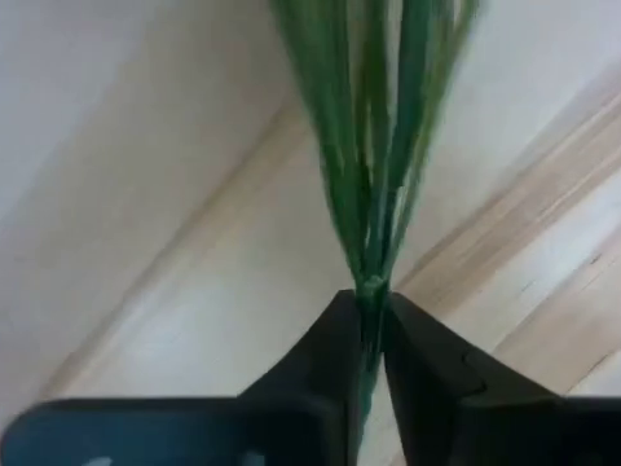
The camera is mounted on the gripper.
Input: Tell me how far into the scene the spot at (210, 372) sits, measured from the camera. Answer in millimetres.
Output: ~121 millimetres
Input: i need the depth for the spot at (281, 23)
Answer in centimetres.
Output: ~9.9 centimetres
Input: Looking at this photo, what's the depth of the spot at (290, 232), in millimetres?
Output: ~114 millimetres
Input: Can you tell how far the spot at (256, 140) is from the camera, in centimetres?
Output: ~10.6 centimetres
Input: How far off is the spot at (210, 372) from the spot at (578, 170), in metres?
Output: ~0.127 metres
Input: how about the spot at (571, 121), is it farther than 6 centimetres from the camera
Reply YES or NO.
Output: YES
